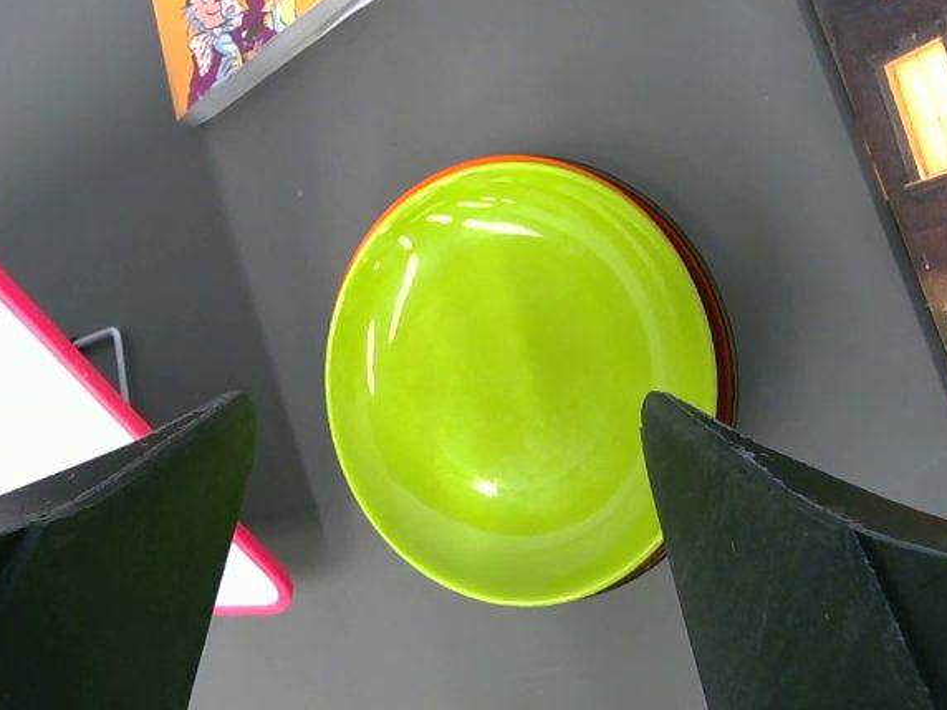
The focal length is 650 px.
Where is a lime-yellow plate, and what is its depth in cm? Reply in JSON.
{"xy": [522, 379], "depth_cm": 23.5}
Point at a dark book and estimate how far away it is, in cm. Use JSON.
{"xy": [929, 131], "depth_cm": 17.4}
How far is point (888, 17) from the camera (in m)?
0.179
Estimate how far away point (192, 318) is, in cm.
35.0
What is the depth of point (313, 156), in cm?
30.7
